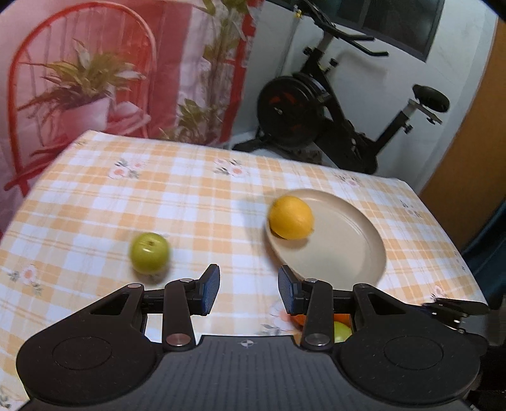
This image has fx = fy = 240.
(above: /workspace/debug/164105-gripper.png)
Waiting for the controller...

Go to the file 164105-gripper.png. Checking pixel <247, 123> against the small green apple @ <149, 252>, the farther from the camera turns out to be pixel <247, 123>.
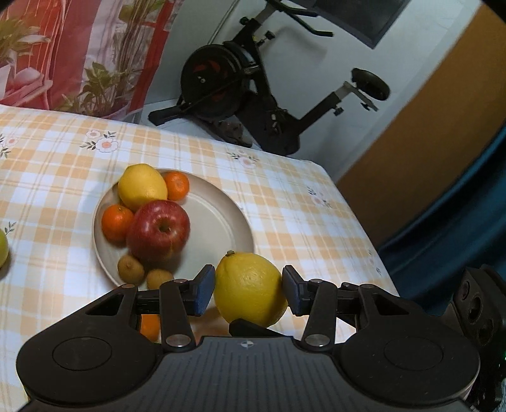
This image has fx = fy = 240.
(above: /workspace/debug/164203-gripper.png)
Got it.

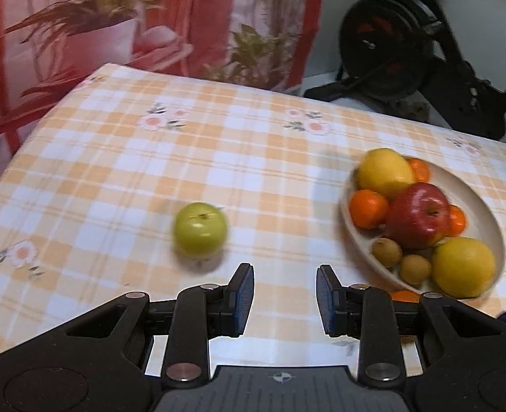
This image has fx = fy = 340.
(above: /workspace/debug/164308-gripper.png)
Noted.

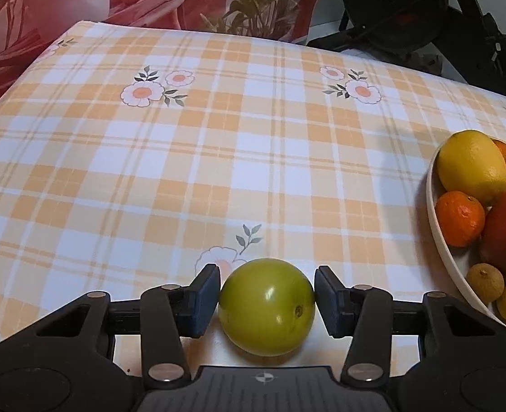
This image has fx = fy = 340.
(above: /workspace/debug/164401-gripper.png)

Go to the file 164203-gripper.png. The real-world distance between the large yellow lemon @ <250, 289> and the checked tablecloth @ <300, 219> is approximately 0.30 m.
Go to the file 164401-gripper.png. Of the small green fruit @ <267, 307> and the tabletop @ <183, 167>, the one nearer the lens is the small green fruit.
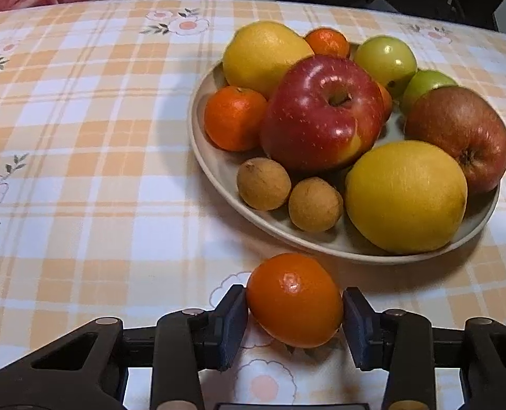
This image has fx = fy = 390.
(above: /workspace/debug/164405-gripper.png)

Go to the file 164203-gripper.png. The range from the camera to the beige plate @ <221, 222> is 0.33 m.
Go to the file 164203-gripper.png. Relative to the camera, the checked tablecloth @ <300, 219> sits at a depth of 0.43 m.
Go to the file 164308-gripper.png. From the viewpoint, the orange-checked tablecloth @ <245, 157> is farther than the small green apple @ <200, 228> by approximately 0.12 m.
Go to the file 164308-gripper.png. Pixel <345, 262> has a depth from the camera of 0.30 m.
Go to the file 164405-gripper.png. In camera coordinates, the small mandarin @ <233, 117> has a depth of 0.21 m.
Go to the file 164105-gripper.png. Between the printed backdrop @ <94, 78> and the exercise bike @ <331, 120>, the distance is 1.17 m.
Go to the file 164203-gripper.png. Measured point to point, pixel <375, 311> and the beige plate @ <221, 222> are 0.27 m apart.
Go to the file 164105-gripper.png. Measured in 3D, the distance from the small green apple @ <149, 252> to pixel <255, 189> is 0.23 m.
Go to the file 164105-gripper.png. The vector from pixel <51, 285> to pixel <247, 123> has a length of 1.61 m.
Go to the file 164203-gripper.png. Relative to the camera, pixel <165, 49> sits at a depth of 1.05 m.
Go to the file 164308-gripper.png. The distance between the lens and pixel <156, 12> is 0.55 m.
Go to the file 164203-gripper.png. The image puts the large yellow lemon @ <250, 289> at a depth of 0.15 m.
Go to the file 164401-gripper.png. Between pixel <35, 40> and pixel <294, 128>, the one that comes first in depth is pixel <294, 128>.
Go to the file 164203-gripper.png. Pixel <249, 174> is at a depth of 0.44 m.
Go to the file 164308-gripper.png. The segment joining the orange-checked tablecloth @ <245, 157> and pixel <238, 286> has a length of 0.28 m.
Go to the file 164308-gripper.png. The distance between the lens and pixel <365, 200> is 0.31 m.
